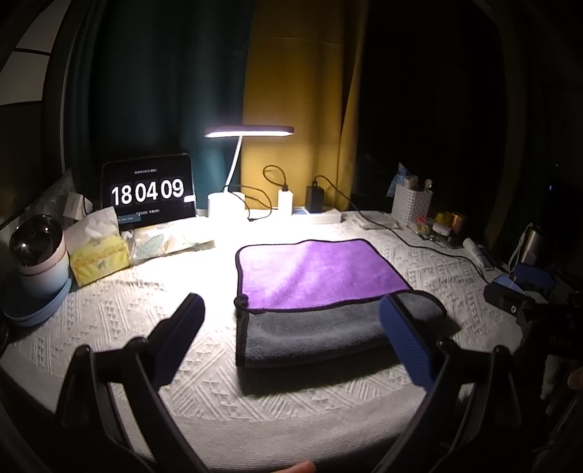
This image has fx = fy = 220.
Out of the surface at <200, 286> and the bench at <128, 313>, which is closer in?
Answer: the bench at <128, 313>
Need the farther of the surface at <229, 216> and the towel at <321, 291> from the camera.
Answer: the surface at <229, 216>
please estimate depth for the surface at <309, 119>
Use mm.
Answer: 521 millimetres
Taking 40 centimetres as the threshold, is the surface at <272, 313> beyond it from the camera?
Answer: no
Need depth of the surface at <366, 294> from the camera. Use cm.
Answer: 34.5 centimetres
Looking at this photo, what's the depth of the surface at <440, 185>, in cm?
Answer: 70.2 centimetres
